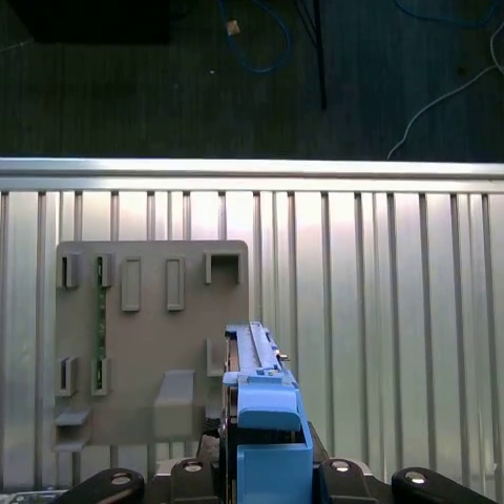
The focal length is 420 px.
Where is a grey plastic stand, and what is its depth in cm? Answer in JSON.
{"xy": [142, 333], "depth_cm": 44.1}
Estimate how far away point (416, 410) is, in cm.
47.4
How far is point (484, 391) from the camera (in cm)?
48.3
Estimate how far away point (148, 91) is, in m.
1.276
